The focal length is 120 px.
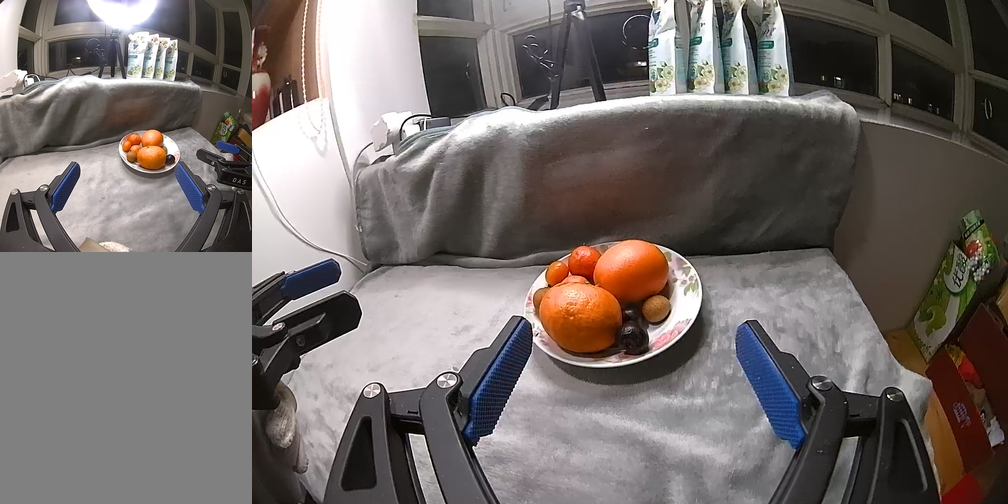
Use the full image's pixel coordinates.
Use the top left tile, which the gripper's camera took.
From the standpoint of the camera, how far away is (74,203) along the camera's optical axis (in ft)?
0.65

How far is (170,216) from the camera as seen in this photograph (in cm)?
17.8

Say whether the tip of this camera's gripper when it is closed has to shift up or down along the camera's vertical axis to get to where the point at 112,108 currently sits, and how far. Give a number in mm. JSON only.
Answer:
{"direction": "up", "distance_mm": 86}

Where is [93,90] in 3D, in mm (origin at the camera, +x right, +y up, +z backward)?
(-85, 96, -299)

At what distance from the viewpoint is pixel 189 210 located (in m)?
0.18

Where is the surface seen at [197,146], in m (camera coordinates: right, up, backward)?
(0.261, -0.075, -0.377)

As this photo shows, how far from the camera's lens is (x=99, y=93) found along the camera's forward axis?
30.4 cm

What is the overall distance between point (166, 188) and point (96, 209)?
16.4 cm

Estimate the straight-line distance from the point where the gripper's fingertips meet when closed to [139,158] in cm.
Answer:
15.0

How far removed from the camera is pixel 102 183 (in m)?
0.26

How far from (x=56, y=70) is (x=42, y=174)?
96.7cm

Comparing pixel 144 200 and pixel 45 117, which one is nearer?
pixel 144 200

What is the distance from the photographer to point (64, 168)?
280 millimetres

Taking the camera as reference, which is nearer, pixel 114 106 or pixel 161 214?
pixel 161 214

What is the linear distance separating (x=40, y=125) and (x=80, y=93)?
0.15 metres

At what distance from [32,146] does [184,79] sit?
5.111 feet

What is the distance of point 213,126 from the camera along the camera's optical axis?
0.62 m

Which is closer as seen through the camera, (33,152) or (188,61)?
(33,152)

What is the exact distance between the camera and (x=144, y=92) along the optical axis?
35.1 cm

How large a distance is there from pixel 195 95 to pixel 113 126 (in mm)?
355

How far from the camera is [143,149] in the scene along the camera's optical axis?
0.28m

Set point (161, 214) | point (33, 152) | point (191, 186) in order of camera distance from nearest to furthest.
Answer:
point (191, 186) < point (161, 214) < point (33, 152)

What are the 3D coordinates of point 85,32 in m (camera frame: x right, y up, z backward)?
(-0.338, 0.774, -0.715)

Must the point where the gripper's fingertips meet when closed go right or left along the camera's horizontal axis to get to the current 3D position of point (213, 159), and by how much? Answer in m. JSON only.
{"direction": "right", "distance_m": 0.126}

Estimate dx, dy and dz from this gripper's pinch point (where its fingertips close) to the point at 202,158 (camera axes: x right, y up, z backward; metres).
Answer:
(0.119, -0.013, -0.027)

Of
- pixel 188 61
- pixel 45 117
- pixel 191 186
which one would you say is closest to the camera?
pixel 191 186

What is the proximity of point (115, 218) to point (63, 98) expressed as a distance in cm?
30.4
